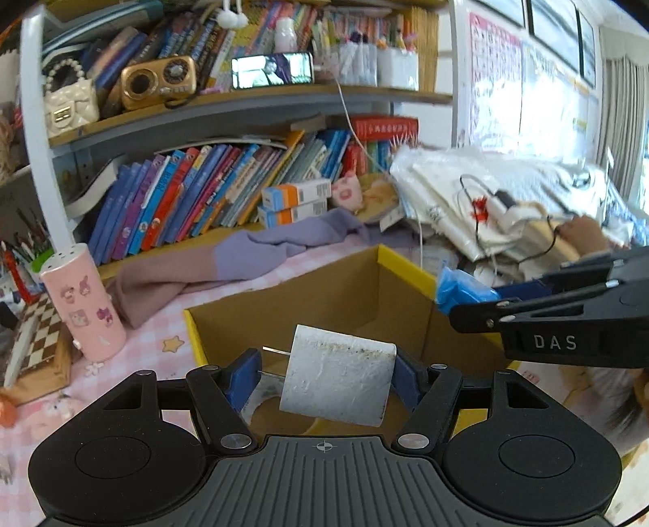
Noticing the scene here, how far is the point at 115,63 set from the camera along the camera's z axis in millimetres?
336

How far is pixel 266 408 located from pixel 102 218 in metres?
0.493

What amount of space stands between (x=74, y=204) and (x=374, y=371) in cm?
57.6

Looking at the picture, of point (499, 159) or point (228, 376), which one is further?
point (499, 159)

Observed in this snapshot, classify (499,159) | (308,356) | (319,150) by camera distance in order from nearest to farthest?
(308,356) → (319,150) → (499,159)

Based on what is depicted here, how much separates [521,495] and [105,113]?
635 mm

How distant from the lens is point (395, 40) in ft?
1.603

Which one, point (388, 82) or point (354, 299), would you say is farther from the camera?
point (388, 82)

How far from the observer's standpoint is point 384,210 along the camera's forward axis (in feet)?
2.020

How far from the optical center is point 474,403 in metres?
0.084

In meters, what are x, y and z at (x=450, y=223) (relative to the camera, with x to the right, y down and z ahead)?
(0.214, -0.096, 0.486)

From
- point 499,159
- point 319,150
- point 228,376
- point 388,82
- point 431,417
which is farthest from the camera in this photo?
point 499,159

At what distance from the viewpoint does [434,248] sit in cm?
50.7

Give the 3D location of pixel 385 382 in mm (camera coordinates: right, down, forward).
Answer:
(25, 44, 123)

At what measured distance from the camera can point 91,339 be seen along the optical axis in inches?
12.75

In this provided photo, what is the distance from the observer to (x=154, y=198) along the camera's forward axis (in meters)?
0.511

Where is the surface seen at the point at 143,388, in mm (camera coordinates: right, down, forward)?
(-56, 33, 76)

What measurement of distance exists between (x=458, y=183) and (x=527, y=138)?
128.7 cm

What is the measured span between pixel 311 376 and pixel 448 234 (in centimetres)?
42.7

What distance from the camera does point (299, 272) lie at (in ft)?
1.752

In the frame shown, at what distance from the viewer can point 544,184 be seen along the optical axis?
112.2cm

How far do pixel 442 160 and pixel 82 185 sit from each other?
0.864 metres
